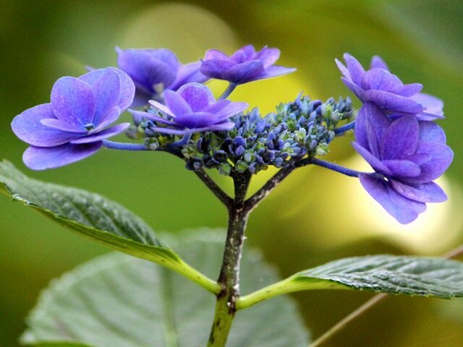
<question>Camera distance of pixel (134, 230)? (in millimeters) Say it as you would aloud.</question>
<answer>Two hundred ninety-four millimetres</answer>
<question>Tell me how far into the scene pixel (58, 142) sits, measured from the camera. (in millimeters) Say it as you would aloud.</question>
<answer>Two hundred fifty-five millimetres</answer>
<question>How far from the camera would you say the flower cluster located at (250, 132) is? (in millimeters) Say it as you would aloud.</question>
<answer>Two hundred sixty-five millimetres</answer>
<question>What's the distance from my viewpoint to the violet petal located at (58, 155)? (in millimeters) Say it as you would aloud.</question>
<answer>Two hundred fifty-one millimetres</answer>
